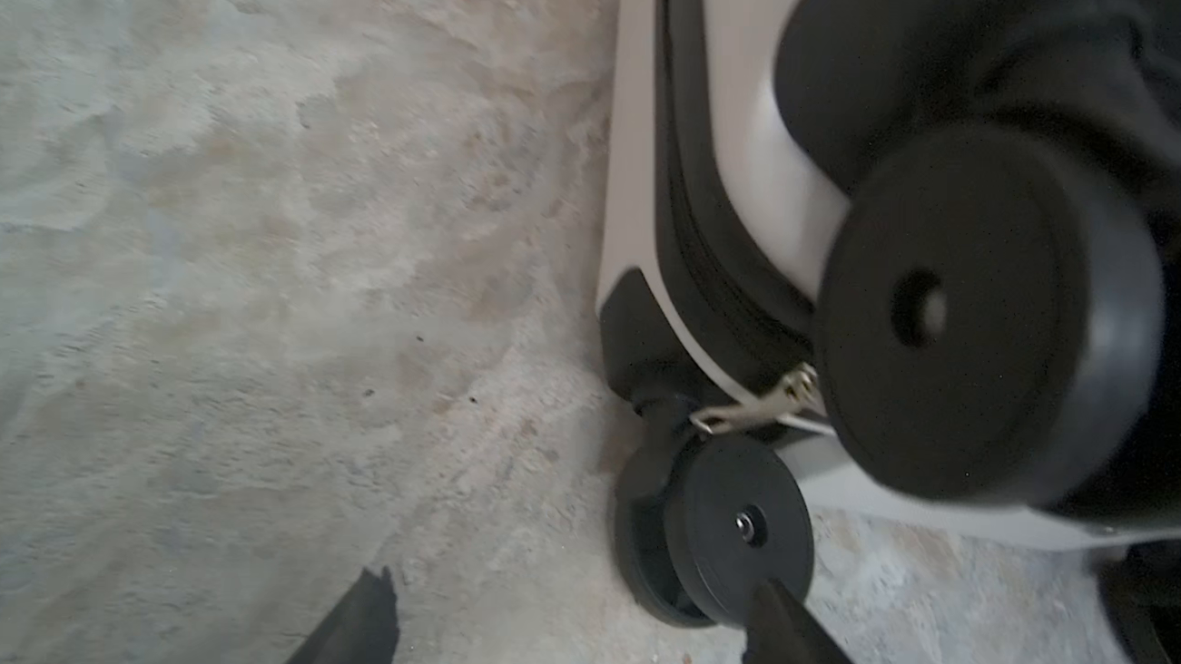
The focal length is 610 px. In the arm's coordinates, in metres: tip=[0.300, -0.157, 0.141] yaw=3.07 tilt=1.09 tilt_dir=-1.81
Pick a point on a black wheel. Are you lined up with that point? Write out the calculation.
Black wheel: pixel (740, 537)
Where the gripper would land if lowered vertically: (436, 661)
Offset right in the image ≈ 0.088 m
Offset up in the image ≈ 0.030 m
Image right, in the arm's axes = (cos(yaw), sin(yaw)) = (cos(3.07), sin(3.07)) = (-0.997, 0.072)
Image up, in the arm's axes = (-sin(yaw), cos(yaw)) = (-0.072, -0.997)
Move = offset right × image right + offset up × image up = 0.088 × (-0.997, 0.072) + 0.030 × (-0.072, -0.997) = (-0.090, -0.024) m
Goal = tip + move = (0.300, -0.157) + (-0.090, -0.024) = (0.210, -0.181) m
Distance to move = √((-0.090)² + (-0.024)²) = 0.093 m
Lined up (within 0.02 m)? 0.093 ≥ 0.02, so no
